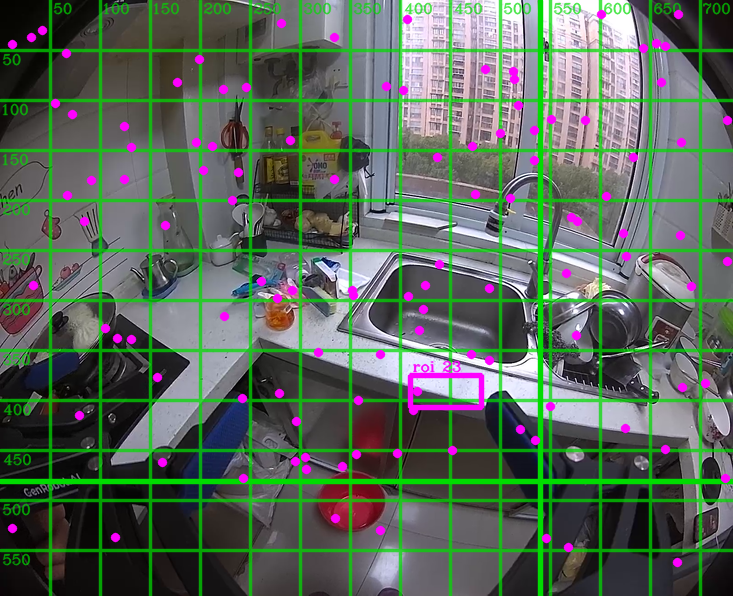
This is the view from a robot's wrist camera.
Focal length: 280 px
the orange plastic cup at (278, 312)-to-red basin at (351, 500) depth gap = 0.36 metres
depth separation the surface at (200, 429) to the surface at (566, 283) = 0.69 metres
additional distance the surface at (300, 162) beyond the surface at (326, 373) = 0.24 metres
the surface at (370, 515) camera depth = 0.87 metres
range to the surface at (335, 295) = 0.67 metres
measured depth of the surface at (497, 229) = 0.56 metres
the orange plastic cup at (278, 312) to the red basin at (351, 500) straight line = 0.82 metres
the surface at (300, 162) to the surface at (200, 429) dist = 0.90 metres
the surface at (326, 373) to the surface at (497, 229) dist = 0.48 metres
